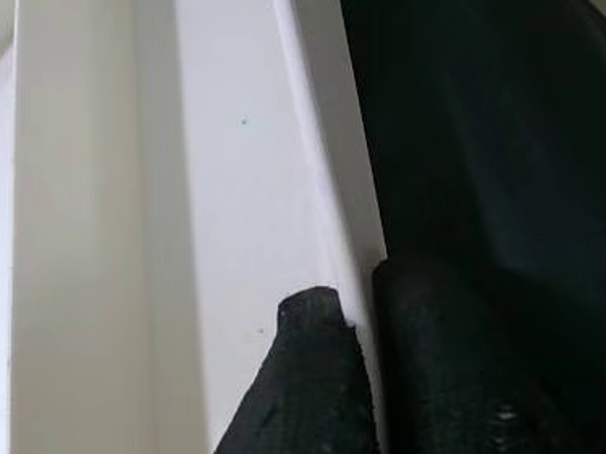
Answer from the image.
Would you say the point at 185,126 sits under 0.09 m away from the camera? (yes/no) no
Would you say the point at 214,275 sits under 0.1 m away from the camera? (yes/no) no
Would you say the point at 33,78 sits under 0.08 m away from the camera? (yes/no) no
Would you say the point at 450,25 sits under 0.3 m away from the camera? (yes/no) yes
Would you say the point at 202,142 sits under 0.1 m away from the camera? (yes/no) no
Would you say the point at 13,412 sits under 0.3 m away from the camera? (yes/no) yes
